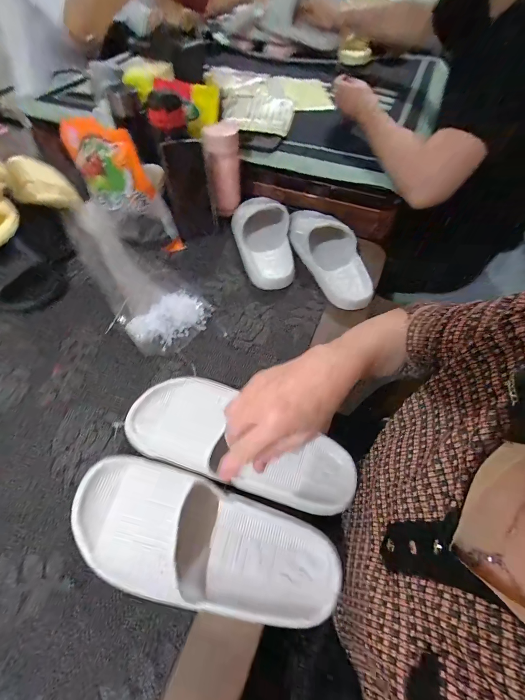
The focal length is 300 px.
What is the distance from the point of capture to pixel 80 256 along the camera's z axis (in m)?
0.549

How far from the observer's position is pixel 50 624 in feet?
0.935

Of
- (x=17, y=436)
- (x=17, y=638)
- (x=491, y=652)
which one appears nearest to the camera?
(x=491, y=652)

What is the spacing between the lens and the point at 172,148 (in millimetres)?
519

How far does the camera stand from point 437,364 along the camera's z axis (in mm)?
324

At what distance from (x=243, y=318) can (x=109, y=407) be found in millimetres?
239

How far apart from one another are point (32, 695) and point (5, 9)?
5.561 feet

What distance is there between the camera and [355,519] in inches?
13.46

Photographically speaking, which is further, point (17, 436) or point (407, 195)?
point (407, 195)

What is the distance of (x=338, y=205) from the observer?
0.627 m

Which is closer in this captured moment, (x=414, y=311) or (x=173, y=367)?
(x=414, y=311)

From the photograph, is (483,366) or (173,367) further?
(173,367)

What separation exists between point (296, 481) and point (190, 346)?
250 mm

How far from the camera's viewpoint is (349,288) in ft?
1.726

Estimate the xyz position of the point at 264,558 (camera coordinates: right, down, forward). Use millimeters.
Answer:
(2, 214, 307)

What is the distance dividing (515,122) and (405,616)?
43.08 inches

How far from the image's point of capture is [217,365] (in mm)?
455

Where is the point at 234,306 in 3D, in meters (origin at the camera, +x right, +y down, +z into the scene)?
(-0.048, -0.075, 0.512)

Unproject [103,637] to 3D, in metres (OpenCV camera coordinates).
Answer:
(-0.151, 0.272, 0.282)

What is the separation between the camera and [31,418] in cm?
39.8

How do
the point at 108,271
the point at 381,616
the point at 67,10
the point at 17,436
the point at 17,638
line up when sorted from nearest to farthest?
the point at 381,616
the point at 17,638
the point at 17,436
the point at 108,271
the point at 67,10

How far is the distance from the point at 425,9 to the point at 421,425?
3.140ft

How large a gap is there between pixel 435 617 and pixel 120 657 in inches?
10.91
